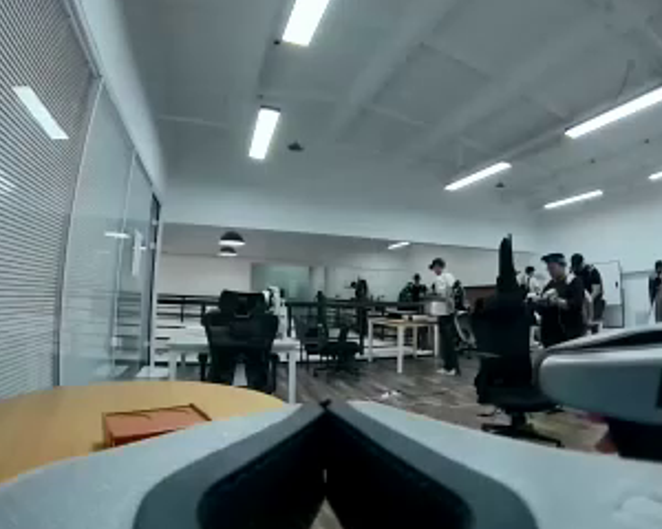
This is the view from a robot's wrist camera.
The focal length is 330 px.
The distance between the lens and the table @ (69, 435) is 0.72 m.
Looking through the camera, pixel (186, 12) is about 2.44 m away.
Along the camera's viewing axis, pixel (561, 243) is 5.97 m out.
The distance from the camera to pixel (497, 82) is 3.54 m.
